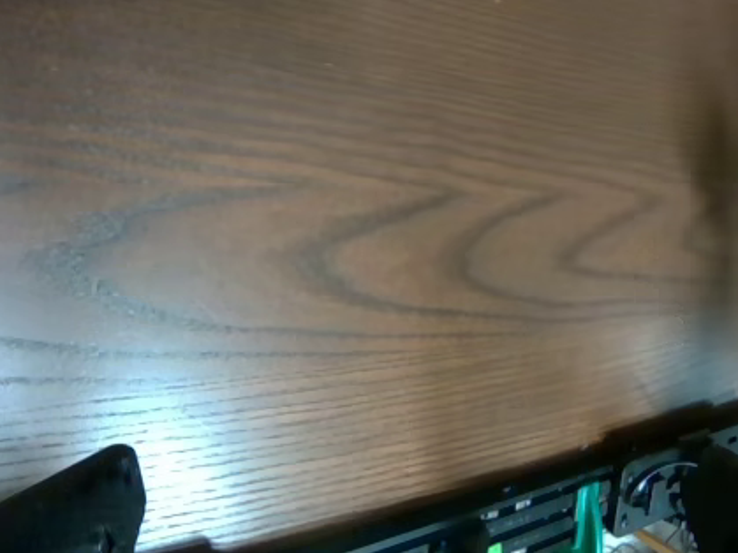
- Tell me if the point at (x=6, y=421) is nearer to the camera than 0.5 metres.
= yes
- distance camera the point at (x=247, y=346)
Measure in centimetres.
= 30.3
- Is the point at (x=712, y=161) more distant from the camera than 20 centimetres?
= yes
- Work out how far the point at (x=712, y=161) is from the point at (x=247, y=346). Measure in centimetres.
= 40.3
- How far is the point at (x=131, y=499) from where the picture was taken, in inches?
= 3.9
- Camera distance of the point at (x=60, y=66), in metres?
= 0.242
